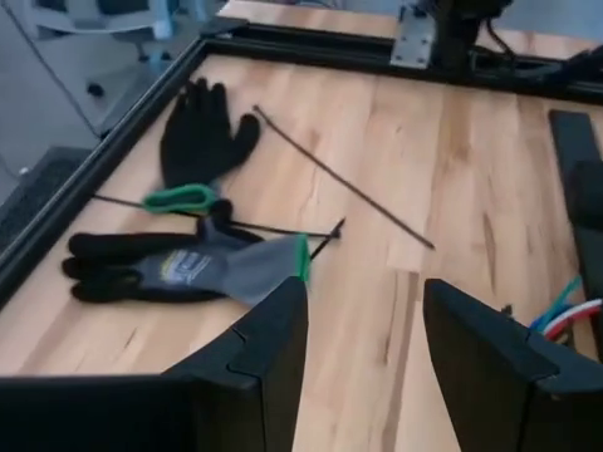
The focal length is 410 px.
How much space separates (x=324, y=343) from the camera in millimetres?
344

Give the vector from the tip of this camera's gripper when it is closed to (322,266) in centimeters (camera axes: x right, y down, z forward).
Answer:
(0.2, 1.9, 28.3)

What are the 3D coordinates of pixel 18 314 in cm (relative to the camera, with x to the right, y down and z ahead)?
(-25.3, 8.0, 38.2)

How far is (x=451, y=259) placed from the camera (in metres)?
0.386

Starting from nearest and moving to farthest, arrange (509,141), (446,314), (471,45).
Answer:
(446,314) < (509,141) < (471,45)

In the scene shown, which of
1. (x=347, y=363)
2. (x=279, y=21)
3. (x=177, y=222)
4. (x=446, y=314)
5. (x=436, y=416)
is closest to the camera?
(x=446, y=314)

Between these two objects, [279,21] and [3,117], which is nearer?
[279,21]

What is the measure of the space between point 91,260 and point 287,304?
359 millimetres

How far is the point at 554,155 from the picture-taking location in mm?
468

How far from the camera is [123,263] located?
39.4cm

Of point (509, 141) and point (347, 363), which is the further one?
point (509, 141)

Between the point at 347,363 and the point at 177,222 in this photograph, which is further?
the point at 177,222

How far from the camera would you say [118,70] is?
218.5cm

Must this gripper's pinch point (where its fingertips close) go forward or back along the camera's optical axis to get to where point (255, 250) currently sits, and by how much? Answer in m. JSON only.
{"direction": "forward", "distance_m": 0.277}

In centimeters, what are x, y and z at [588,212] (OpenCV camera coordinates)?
(20.5, -0.9, 27.3)

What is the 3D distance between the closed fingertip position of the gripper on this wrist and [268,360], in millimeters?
50

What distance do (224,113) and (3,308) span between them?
311 mm

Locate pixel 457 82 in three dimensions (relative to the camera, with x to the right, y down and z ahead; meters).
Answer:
(0.221, -0.203, 0.559)

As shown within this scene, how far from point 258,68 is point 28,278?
1.322ft

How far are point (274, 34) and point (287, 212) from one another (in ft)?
1.179

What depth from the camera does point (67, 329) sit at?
1.211 ft

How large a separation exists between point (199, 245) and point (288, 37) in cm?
40.8

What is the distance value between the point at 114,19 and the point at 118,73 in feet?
2.416

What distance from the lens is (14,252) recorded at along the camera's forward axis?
0.408 meters

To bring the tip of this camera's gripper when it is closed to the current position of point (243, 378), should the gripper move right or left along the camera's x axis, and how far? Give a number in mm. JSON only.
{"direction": "left", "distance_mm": 27}

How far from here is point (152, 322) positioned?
1.206ft

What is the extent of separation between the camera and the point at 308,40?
0.640 m
